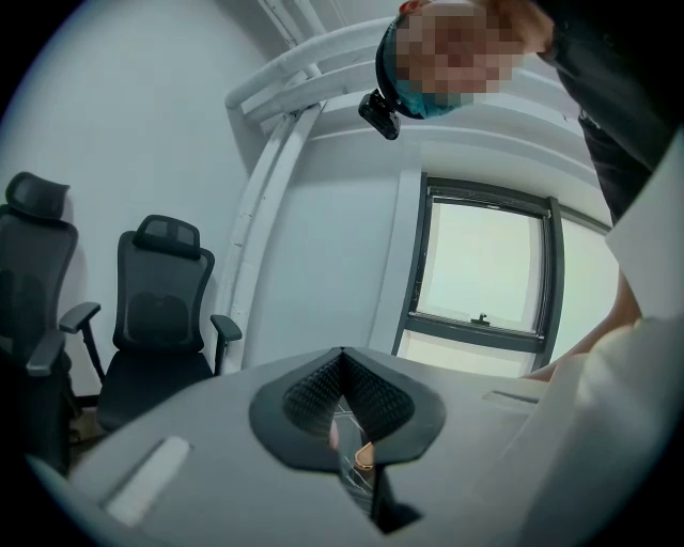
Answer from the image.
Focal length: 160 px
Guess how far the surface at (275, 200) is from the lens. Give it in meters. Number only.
0.700
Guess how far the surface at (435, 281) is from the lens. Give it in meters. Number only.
0.885
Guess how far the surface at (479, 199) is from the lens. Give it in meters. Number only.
0.756
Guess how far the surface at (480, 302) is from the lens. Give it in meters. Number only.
0.759
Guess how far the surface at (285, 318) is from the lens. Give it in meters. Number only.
0.816
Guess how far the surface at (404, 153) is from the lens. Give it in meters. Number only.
0.686
